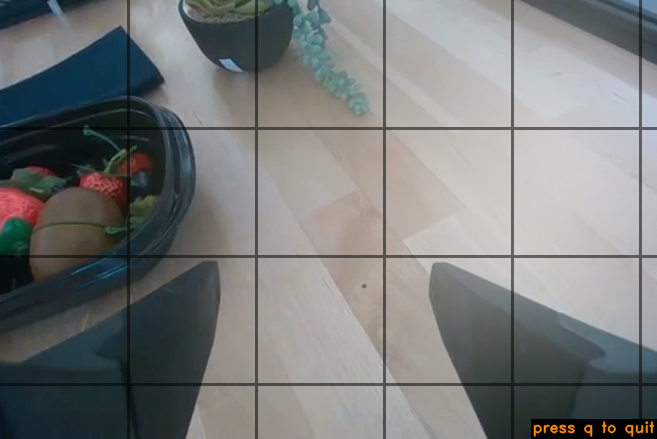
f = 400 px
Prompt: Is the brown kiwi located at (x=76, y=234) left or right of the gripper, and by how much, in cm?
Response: Left: 13.6 cm.

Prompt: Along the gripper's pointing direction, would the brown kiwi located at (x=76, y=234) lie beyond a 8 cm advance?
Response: Yes.

